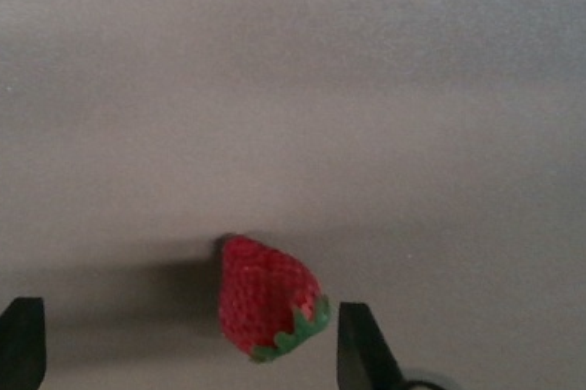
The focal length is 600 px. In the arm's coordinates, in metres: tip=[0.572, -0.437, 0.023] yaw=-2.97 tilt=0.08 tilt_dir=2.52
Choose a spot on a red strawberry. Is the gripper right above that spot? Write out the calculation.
Red strawberry: pixel (273, 302)
Going straight down, the gripper lands at: (191, 298)
Offset right in the picture ≈ 0.023 m
Offset up in the picture ≈ 0.011 m
Picture right, in the arm's axes = (cos(yaw), sin(yaw)) = (cos(-2.97), sin(-2.97)) = (-0.985, -0.171)
Picture up, in the arm's axes = (-sin(yaw), cos(yaw)) = (0.171, -0.985)
Move = offset right × picture right + offset up × picture up = 0.023 × (-0.985, -0.171) + 0.011 × (0.171, -0.985) = (-0.021, -0.015) m
Goal = tip + move = (0.572, -0.437) + (-0.021, -0.015) = (0.551, -0.452) m
Distance to move = √((-0.021)² + (-0.015)²) = 0.026 m
Lined up (within 0.02 m)? 0.026 ≥ 0.02, so no
